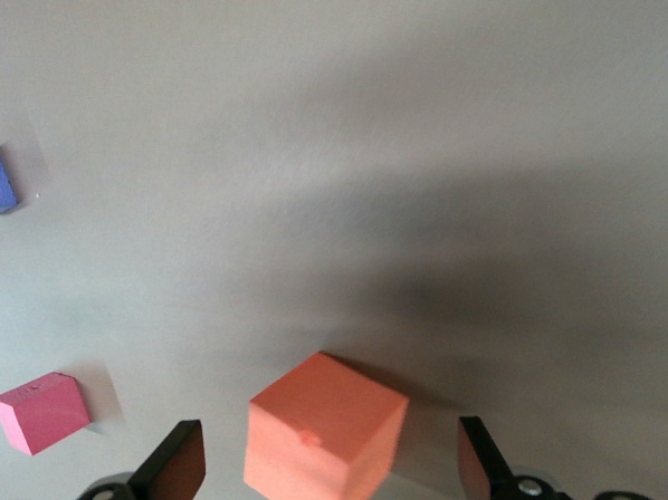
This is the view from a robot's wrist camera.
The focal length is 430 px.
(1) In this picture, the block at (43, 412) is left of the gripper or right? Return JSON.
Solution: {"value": "left"}
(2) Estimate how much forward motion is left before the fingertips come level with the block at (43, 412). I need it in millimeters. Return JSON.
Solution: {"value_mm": 281}
